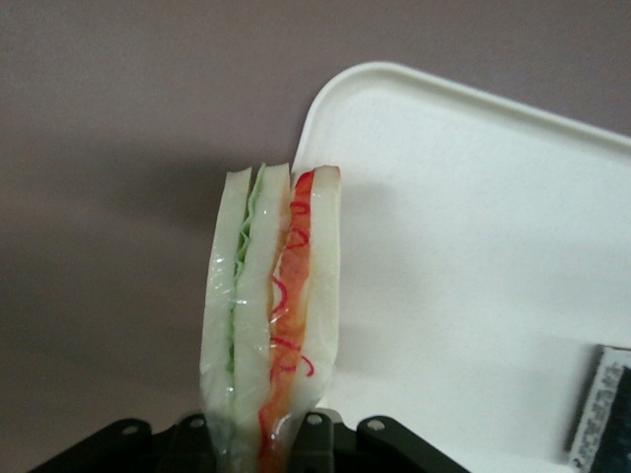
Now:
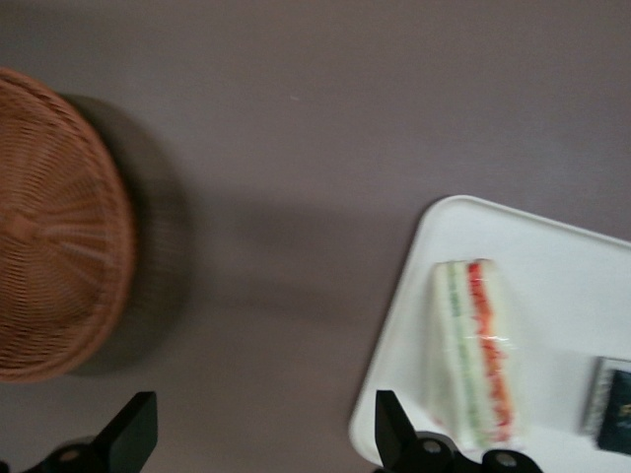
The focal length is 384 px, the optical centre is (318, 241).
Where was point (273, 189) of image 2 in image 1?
[49, 60]
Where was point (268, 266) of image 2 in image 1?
[57, 202]
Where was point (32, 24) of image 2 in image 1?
out of view
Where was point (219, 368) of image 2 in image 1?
out of view
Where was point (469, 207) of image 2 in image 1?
[393, 88]
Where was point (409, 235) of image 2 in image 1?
[291, 141]
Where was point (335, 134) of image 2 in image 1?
out of view
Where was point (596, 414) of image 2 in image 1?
[590, 436]
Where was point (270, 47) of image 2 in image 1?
out of view
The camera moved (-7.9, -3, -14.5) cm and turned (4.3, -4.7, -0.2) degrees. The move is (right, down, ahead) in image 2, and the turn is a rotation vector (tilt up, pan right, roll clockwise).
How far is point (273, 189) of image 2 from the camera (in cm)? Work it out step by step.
Match in image 1: (49, 60)
Lens distortion: small
Without the rotation = (49, 60) rotated by (-4.3, 4.7, 0.2) degrees = (101, 101)
Parallax in x = 101 − 273 = -172 px
Pixels from centre = 101 − 318 = -217 px
Depth = (focal length × move right − pixels from centre × move ahead) ÷ parallax = (384 × (-7.9) − (-217) × (-14.5)) ÷ (-172) = (-3033.6 − 3146.5) ÷ (-172) = -6180.1 ÷ (-172) = 35.9 cm
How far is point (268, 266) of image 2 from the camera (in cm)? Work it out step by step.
Match in image 1: (57, 202)
Lens distortion: small
Without the rotation = (57, 202) rotated by (-4.3, 4.7, 0.2) degrees = (102, 231)
Parallax in x = 102 − 268 = -166 px
Pixels from centre = 102 − 318 = -216 px
Depth = (focal length × move right − pixels from centre × move ahead) ÷ parallax = (384 × (-7.9) − (-216) × (-14.5)) ÷ (-166) = (-3033.6 − 3132) ÷ (-166) = -6165.6 ÷ (-166) = 37.1 cm
